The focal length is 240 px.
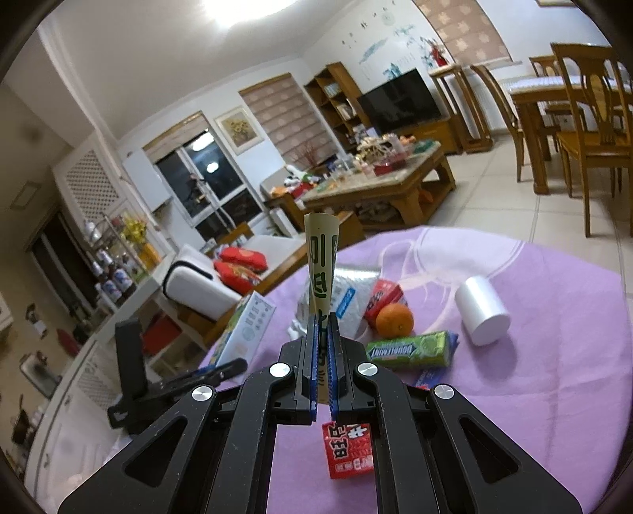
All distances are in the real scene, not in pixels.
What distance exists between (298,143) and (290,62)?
1809 millimetres

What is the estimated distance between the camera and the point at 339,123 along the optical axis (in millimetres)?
3932

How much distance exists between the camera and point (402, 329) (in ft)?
0.76

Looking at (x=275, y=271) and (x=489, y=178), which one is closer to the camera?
(x=275, y=271)

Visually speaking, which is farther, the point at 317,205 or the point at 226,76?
the point at 226,76

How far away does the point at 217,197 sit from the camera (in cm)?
338.4

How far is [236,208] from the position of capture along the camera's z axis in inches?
140.59

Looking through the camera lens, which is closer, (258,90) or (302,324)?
(302,324)

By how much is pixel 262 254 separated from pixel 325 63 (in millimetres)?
3822

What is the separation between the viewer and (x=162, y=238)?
80.51 inches

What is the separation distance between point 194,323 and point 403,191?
1473 millimetres

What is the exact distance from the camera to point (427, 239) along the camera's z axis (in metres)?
0.35

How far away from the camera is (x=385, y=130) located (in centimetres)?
325.6

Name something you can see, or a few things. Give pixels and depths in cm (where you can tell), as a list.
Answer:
- green gum pack [412, 350]: 20.4 cm
- yellow snack wrapper [322, 269]: 11.1 cm
- white roll [480, 310]: 17.6 cm
- red box [349, 450]: 14.5 cm
- carton [245, 327]

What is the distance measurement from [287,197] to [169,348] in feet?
8.01

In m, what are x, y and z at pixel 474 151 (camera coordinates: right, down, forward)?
(1.926, -1.400, 2.340)

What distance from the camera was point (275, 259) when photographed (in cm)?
180.8

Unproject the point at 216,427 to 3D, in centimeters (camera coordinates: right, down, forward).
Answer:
(-3.2, 5.1, 6.0)
